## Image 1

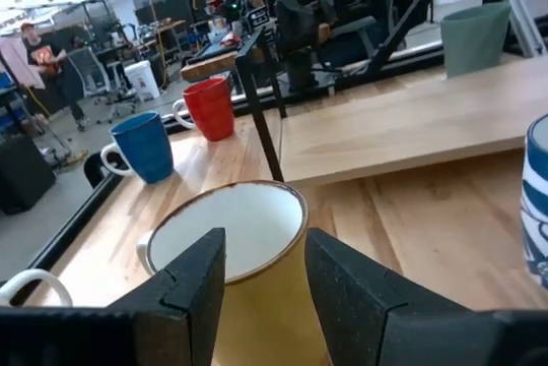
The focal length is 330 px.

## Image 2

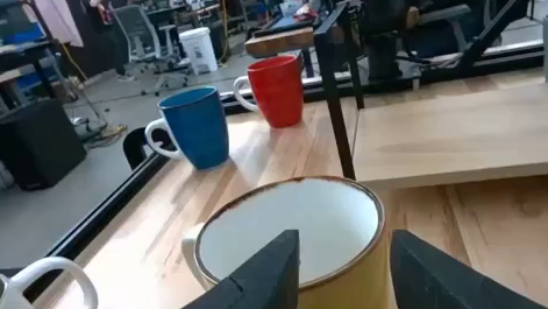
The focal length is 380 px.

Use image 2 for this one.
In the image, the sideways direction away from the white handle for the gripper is right.
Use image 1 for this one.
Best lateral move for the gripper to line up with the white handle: left.
